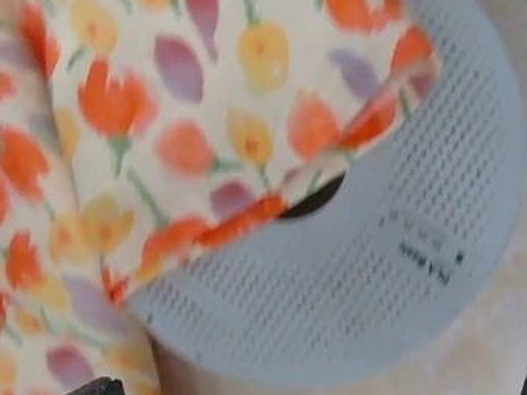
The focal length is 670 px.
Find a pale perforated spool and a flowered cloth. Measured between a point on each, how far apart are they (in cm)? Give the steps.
Pale perforated spool: at (304, 306), depth: about 28.6 cm
Flowered cloth: at (102, 85), depth: about 29.9 cm
Offset across the image: about 13.6 cm
Depth offset = 29.9 - 28.6 = 1.3 cm
Straight-line distance = sqrt(offset across the image^2 + depth offset^2) = sqrt(13.6^2 + 1.3^2) = 13.7 cm
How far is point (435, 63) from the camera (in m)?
0.243
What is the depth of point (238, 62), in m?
0.276
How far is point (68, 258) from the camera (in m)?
0.327
